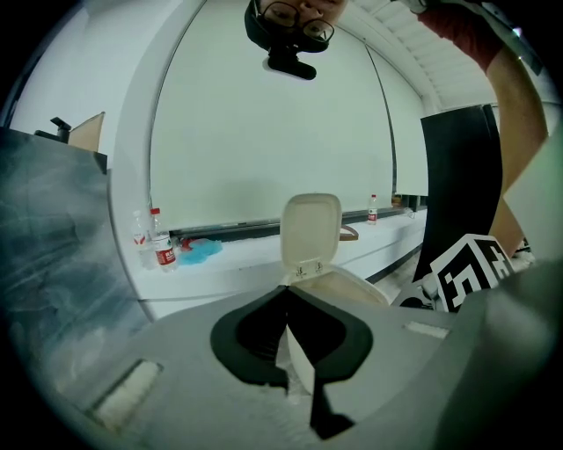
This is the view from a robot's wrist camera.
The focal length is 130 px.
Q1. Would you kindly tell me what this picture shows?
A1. It shows a fisheye view over a black gripper facing an open, pale hinged container, with bottles on a white ledge behind it and a person wearing glasses at the top.

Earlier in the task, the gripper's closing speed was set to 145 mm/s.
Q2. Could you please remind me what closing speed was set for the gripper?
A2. 145 mm/s

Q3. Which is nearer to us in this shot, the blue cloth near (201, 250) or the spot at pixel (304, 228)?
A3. The spot at pixel (304, 228)

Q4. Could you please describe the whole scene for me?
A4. A black two-jawed gripper points towards a pale container with its lid standing open on a grey surface. Behind it, a white ledge runs below large pale panels and holds bottles with red caps and a crumpled blue item. A person with glasses leans in at the top, and a block with a black-and-white marker pattern sits on the right.

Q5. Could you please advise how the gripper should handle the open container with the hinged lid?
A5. Grip it gently by its outer edge and move it slowly so that the raised lid doesn't swing or get knocked.

